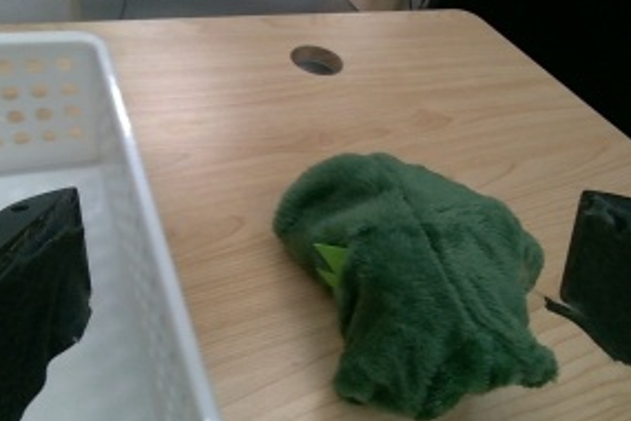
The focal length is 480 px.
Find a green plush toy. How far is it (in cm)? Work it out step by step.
Pixel: (419, 249)
Opposite edges: (382, 154), (457, 402)
Apparent span = √((457 - 382)² + (402 - 154)²) = 259 px
True span ≈ 12.3 cm
Depth = focal length · true span / apparent span = 480 · 12.3 / 259 = 22.8 cm
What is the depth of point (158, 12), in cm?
176.9
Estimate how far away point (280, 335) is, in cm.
24.9
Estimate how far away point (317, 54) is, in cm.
45.2
